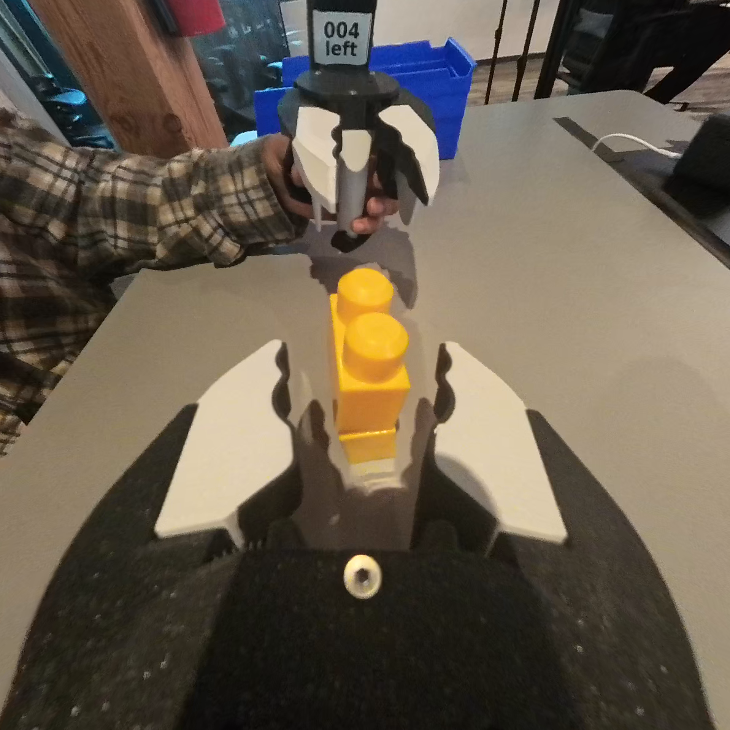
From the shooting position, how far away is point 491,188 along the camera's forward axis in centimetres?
39.4

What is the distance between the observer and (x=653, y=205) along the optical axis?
33.7 centimetres

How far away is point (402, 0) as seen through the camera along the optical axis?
3415mm

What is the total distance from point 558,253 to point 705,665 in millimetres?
296

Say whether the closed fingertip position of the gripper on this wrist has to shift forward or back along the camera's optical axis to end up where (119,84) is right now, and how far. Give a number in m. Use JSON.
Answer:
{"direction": "forward", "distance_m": 0.439}

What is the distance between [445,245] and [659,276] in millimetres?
189

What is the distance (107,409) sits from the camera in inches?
9.32

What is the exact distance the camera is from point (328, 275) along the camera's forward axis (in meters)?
0.314

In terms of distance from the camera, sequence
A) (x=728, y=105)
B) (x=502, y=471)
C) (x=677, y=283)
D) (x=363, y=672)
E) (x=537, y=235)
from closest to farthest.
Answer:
(x=363, y=672) → (x=502, y=471) → (x=677, y=283) → (x=537, y=235) → (x=728, y=105)

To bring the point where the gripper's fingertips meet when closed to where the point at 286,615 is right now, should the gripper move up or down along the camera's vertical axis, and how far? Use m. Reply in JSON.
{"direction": "down", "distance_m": 0.046}

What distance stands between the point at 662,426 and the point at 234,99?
2.685 metres

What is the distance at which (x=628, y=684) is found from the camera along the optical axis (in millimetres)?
40

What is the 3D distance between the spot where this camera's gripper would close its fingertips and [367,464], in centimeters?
8.7

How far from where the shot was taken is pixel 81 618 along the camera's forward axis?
0.047 metres

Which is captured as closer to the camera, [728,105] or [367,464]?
[367,464]

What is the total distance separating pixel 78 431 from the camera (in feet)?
0.746

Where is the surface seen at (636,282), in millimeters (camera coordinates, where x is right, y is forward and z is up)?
(237, 268, 72)

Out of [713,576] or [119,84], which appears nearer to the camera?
[713,576]

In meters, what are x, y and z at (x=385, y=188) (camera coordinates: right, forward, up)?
(0.016, 0.239, 0.138)

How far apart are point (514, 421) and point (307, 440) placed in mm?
150

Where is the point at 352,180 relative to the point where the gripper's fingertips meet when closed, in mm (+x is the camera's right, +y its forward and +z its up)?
(-9, 91, 132)

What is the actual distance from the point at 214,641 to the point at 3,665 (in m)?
0.217

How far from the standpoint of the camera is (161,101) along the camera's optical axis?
60.0 cm

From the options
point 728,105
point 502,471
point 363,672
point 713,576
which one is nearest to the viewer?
point 363,672

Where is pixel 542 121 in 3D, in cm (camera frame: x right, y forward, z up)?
(29.8, 51.5, 40.9)

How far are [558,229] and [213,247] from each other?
365 mm

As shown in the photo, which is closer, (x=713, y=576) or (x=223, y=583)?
(x=223, y=583)
